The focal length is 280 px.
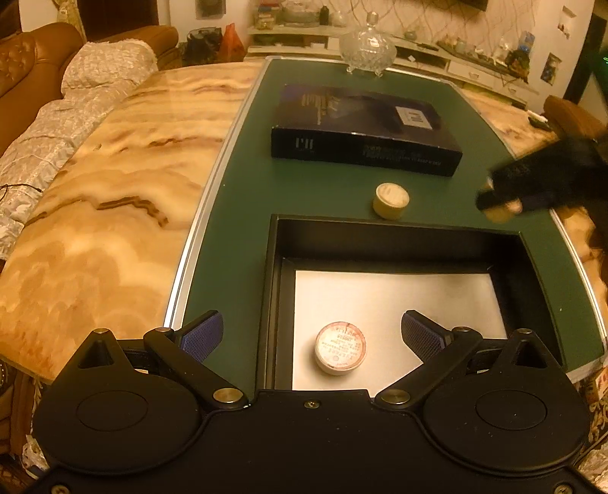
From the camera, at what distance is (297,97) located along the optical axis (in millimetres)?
408

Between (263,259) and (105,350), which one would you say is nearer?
(105,350)

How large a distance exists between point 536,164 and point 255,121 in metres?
0.42

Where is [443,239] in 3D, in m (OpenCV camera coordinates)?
(0.130, -0.006, 0.260)

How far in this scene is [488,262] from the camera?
290 millimetres

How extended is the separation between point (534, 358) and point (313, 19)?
2217 mm

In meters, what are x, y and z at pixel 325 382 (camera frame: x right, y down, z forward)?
(0.012, 0.110, 0.211)

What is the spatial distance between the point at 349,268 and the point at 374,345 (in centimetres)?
8.1

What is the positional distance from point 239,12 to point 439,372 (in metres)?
2.34

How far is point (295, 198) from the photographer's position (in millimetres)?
338

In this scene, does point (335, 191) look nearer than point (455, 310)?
No

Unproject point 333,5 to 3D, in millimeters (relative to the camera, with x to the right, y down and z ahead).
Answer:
(167, -1812, 1582)

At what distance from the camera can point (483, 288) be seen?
276 mm

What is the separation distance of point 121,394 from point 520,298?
0.33m

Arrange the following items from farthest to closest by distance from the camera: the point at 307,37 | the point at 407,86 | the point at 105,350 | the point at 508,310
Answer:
1. the point at 307,37
2. the point at 407,86
3. the point at 508,310
4. the point at 105,350

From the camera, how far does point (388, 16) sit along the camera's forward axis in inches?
64.28

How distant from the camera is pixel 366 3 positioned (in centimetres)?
155.6

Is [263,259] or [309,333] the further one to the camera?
[263,259]

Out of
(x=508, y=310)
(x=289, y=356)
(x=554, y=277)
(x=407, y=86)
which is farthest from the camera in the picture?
(x=407, y=86)

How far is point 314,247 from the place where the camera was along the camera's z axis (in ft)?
0.88

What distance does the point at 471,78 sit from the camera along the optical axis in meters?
1.68

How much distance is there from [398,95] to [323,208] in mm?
436

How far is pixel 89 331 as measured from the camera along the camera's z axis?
221 mm
